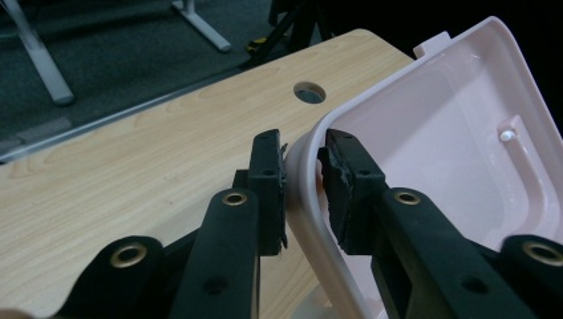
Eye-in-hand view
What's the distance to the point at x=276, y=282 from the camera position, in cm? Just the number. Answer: 26
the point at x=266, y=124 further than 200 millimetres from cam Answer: Yes
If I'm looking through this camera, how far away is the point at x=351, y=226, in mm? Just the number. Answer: 85
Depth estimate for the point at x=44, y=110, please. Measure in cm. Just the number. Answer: 108
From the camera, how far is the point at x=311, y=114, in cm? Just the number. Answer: 40
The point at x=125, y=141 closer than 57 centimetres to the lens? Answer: Yes
